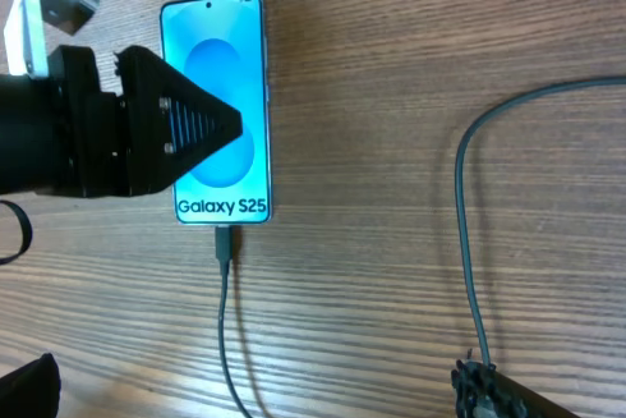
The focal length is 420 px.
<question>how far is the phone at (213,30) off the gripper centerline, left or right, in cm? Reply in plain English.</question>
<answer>The sideways correction needed to align the end effector with the phone at (213,30) is 3.0 centimeters to the left.</answer>
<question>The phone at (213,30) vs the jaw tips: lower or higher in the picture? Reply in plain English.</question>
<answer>In the picture, the phone at (213,30) appears higher than the jaw tips.</answer>
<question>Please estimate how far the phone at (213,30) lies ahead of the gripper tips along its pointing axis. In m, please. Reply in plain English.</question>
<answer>Along the tool axis, the phone at (213,30) sits beyond the tool tip by 0.221 meters.</answer>
